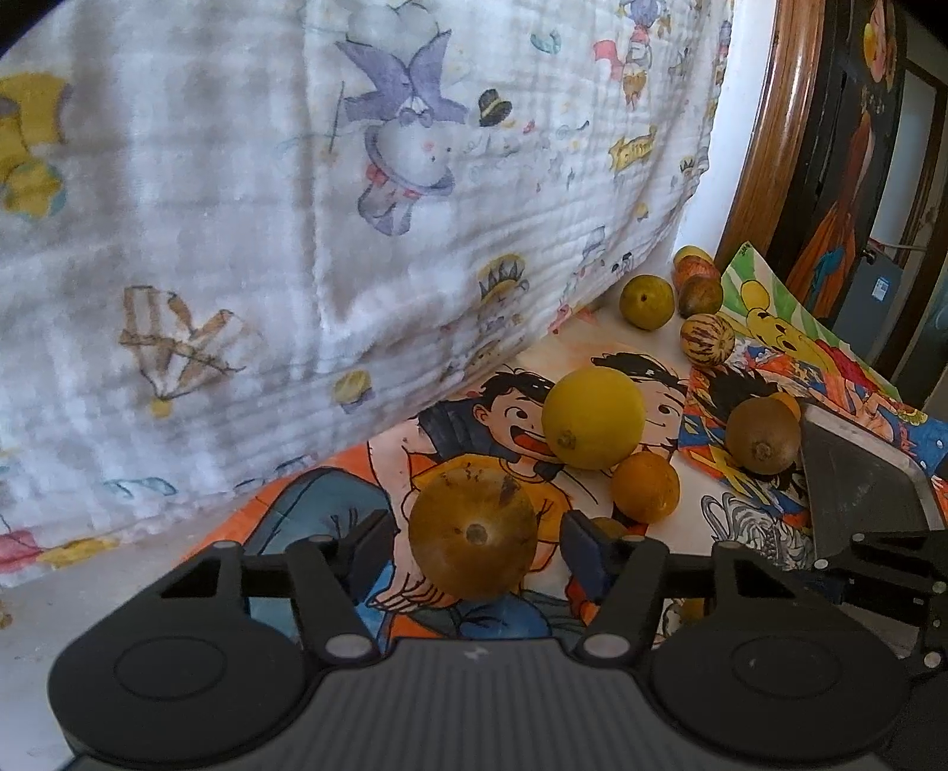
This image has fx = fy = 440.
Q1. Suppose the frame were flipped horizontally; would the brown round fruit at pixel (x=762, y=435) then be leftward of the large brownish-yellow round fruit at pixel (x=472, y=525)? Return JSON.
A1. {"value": "yes"}

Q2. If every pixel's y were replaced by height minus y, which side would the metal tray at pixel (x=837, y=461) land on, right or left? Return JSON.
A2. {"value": "right"}

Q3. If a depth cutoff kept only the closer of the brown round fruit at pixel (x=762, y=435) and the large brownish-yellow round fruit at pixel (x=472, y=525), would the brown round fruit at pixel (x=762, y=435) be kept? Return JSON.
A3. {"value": "no"}

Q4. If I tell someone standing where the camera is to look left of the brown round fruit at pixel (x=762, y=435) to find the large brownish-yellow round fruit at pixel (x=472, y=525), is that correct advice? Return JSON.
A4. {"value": "yes"}

